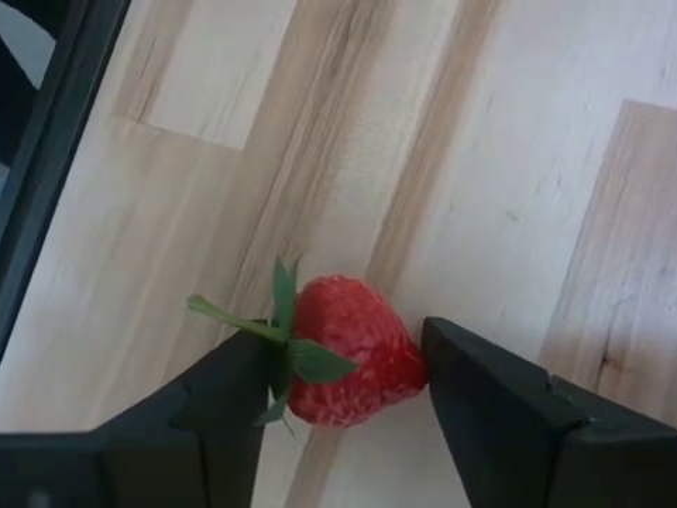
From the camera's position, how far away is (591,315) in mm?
104

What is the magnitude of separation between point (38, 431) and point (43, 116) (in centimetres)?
9.3

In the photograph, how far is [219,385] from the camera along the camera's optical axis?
70 millimetres

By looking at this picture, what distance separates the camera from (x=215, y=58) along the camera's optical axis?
0.125m

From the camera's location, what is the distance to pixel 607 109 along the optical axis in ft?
0.353

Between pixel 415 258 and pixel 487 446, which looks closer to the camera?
pixel 487 446

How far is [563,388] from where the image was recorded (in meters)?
0.072

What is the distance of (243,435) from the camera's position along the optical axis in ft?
0.249

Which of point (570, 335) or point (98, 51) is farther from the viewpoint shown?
point (98, 51)

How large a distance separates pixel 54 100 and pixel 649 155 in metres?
0.159

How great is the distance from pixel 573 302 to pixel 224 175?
90 millimetres

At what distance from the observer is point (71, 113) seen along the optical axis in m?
0.131

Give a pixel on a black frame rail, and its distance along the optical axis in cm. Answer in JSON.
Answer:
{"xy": [30, 212], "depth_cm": 13.0}

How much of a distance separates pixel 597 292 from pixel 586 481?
59 millimetres

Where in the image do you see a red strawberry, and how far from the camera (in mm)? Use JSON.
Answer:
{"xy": [349, 352], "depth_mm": 97}

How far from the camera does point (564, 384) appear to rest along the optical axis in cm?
7.4

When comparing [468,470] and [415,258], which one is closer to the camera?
[468,470]

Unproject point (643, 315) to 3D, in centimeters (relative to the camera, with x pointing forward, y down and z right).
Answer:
(10.2, 1.3, 6.5)

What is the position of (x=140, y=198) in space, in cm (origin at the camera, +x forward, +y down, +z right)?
(12.5, -1.6, -5.6)
